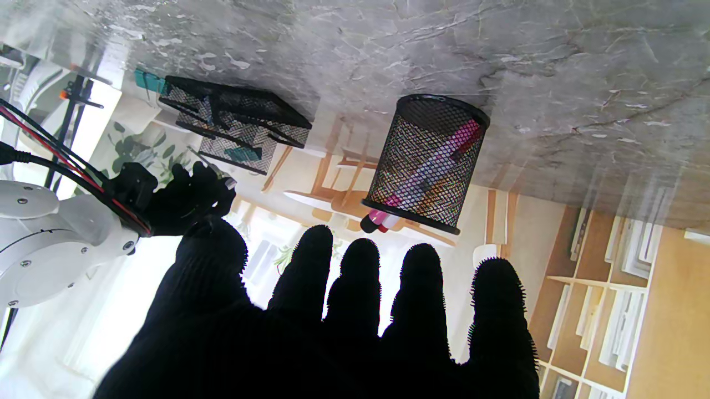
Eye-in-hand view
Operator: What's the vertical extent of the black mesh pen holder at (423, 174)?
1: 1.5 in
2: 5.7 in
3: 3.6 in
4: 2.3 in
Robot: 3: 3.6 in
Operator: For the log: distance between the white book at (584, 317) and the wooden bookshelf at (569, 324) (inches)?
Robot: 0.8 in
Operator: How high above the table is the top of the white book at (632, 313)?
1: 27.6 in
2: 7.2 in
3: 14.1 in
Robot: 2: 7.2 in
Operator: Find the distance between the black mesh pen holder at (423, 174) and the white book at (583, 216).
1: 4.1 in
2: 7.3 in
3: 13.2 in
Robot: 3: 13.2 in
